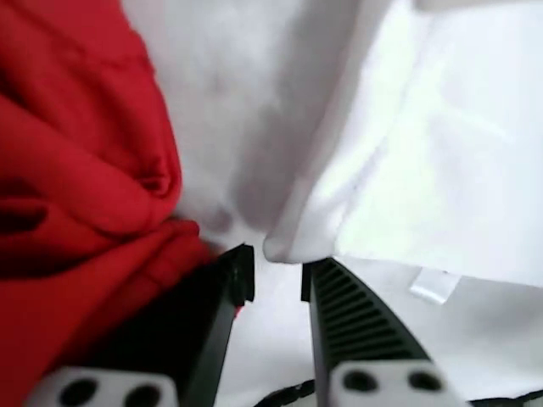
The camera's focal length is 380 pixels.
camera to the point at [483, 56] distance pls
9.4 centimeters
Depth reading at the point at [142, 164]?
8.9 centimeters
Along the viewing direction, how far away is the point at [333, 13]?
8.2 centimeters
Is it the point at [405, 75] or the point at [103, 76] that's closer to the camera?
the point at [103, 76]
camera distance: the point at [170, 100] less than the point at [22, 197]? True or false?
false
Please determine how far apart the point at [142, 164] and the point at [333, 13] are.
5.4 centimeters
